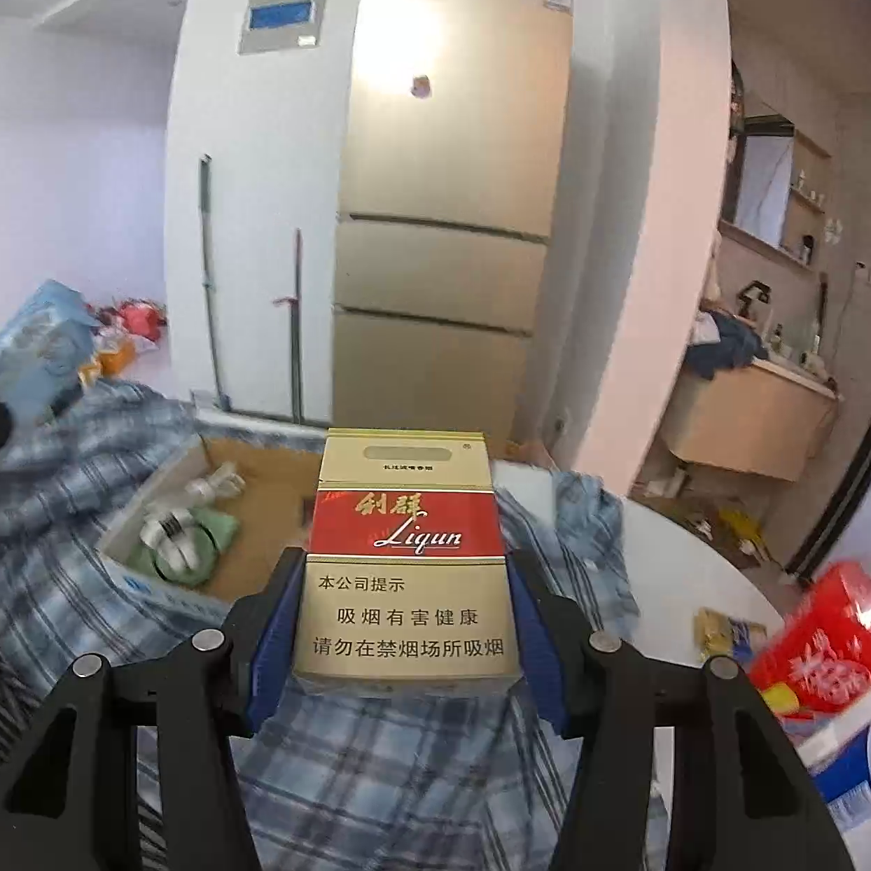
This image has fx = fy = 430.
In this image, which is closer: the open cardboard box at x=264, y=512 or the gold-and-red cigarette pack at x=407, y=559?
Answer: The gold-and-red cigarette pack.
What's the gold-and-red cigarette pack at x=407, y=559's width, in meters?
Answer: 0.054 m.
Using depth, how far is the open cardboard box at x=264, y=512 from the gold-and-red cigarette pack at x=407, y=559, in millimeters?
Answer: 308 mm.
